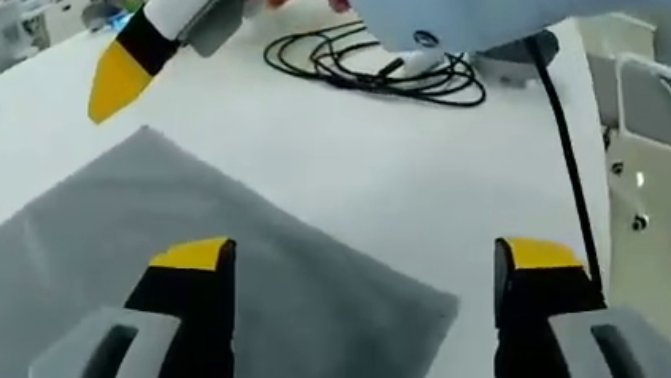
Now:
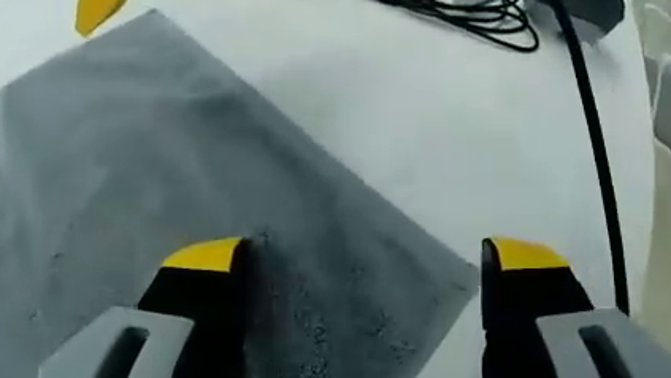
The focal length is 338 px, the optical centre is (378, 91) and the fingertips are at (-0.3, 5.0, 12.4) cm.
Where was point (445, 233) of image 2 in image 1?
[425, 276]
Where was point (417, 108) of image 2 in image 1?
[386, 181]
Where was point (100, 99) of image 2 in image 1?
[117, 213]
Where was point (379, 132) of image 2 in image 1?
[357, 207]
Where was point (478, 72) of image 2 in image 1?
[434, 134]
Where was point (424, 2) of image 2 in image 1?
[377, 81]
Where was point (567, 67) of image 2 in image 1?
[516, 108]
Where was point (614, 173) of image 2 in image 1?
[583, 186]
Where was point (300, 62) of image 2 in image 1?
[283, 160]
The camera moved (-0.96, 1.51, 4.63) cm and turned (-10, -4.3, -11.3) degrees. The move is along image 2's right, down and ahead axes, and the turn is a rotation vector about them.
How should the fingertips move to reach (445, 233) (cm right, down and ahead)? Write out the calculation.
Same point in image 1: (425, 276)
Lens distortion: too large to triangulate
Estimated depth ≈ 14.7 cm
Right of the camera ≈ 3.2 cm
Down from the camera ≈ 6.7 cm
Offset = (right, down, depth) − fingertips = (3.2, 6.7, 14.7) − (-0.3, 5.0, 12.4) = (3.5, 1.7, 2.3) cm
Would closing now pinch that exact spot? no
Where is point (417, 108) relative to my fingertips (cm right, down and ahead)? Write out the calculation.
Same point in image 1: (386, 181)
Lens distortion: too large to triangulate
Estimated depth ≈ 21.6 cm
Right of the camera = (x − centre x) × depth ÷ focal length = (417 − 378) × 21.6 ÷ 338 = 2.5 cm
Down from the camera = (y − centre y) × depth ÷ focal length = (108 − 91) × 21.6 ÷ 338 = 1.1 cm
Offset = (right, down, depth) − fingertips = (2.5, 1.1, 21.6) − (-0.3, 5.0, 12.4) = (2.8, -3.9, 9.2) cm
Would closing now pinch that exact spot? no
